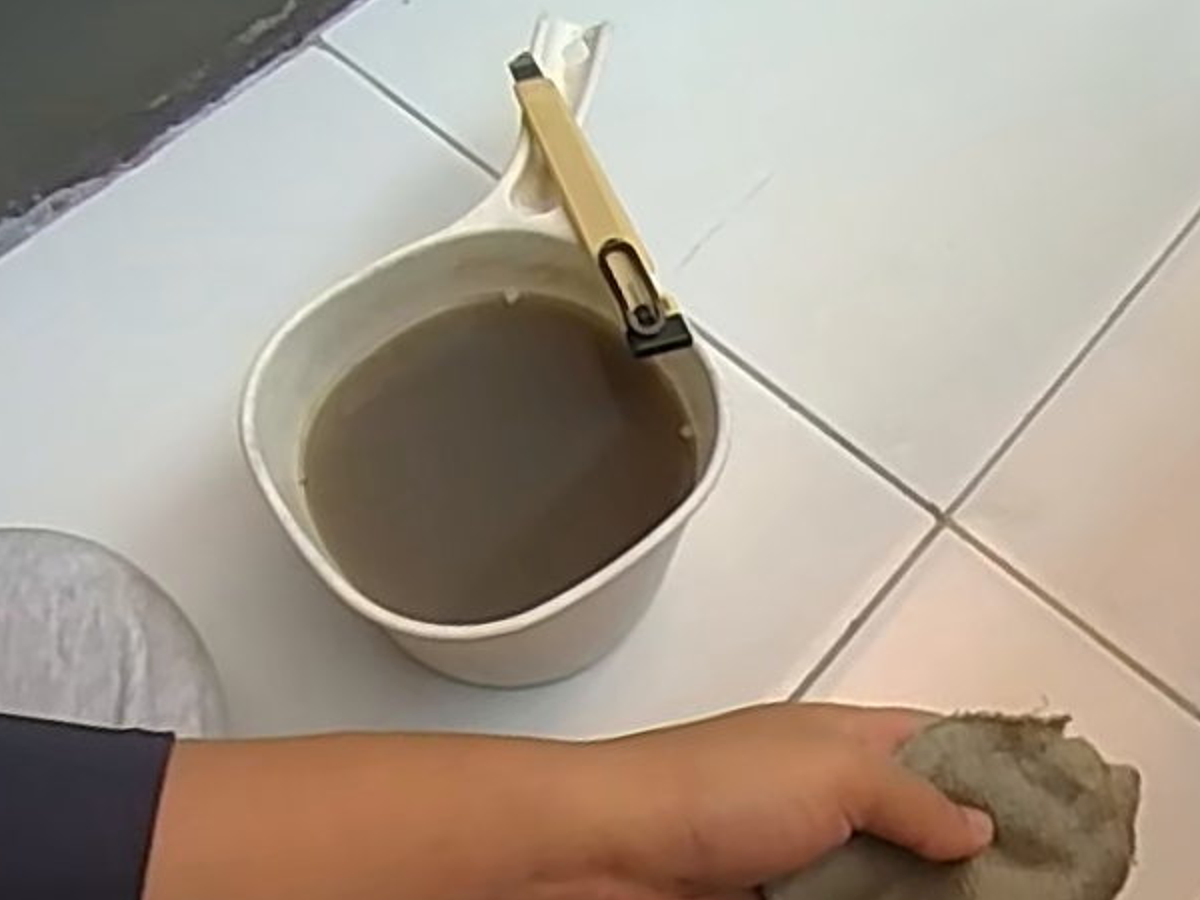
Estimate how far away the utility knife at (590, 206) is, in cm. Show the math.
Opposite edges: (512, 60), (673, 354)
True size across the view ≈ 12.2 cm
Apparent size = sqrt((673 - 512)^2 + (354 - 60)^2) = 335 px
Focal length ≈ 1230 px
Depth = focal length * true size / apparent size = 1230 * 12.2 / 335 = 44.8 cm
